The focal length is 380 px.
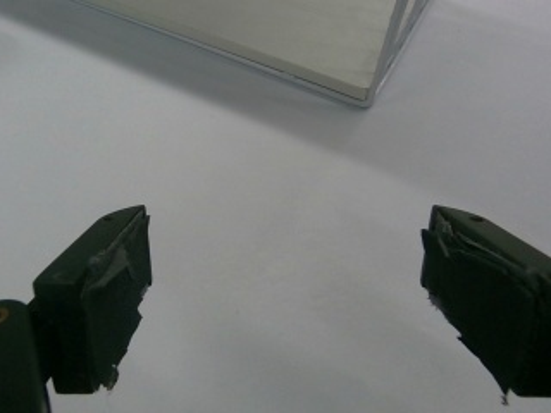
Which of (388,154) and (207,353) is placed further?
(388,154)

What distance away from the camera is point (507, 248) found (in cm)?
7.5

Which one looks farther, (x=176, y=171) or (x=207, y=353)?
(x=176, y=171)

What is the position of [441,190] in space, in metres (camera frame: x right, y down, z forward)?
(0.096, -0.010, 0.222)

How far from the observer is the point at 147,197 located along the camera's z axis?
21.4cm

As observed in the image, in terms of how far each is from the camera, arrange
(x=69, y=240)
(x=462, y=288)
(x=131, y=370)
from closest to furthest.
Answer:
(x=462, y=288)
(x=131, y=370)
(x=69, y=240)

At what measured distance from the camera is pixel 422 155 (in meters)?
0.235

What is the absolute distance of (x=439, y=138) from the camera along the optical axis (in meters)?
0.242

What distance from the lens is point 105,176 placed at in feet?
0.724

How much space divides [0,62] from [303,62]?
0.229 m

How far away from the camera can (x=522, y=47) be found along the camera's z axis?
11.34 inches

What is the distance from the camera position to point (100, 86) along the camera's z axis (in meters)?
0.260

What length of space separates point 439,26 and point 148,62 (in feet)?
0.747

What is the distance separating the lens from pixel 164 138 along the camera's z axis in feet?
0.778

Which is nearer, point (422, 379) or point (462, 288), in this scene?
point (462, 288)

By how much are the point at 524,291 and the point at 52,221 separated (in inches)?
8.58

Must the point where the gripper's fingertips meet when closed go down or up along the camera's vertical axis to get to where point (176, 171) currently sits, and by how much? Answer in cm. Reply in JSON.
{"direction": "up", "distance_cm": 2.8}

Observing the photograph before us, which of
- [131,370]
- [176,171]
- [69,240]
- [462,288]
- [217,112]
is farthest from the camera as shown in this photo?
[217,112]

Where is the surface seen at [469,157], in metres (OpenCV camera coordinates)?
(0.118, -0.030, 0.235)

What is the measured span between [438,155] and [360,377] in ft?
0.461

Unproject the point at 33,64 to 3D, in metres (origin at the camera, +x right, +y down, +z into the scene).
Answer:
(-0.183, -0.107, 0.271)

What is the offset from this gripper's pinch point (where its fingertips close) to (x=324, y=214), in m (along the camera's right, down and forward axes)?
(0.025, -0.002, 0.099)

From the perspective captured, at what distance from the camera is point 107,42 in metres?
0.285

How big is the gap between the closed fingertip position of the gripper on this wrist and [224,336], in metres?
0.089

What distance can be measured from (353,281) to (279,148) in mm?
93

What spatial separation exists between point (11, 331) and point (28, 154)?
0.212m

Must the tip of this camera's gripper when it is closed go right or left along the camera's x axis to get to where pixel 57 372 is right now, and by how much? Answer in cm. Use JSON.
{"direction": "left", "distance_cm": 4.2}
